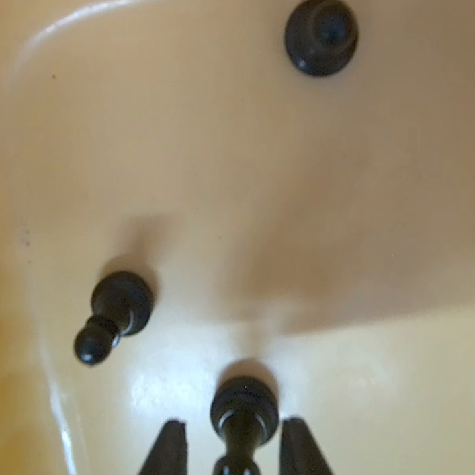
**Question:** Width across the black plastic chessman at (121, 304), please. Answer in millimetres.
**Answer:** 12 mm

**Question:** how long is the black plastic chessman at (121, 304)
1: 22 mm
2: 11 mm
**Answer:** 1

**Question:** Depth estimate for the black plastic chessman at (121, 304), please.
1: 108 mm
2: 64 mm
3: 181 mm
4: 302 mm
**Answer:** 1

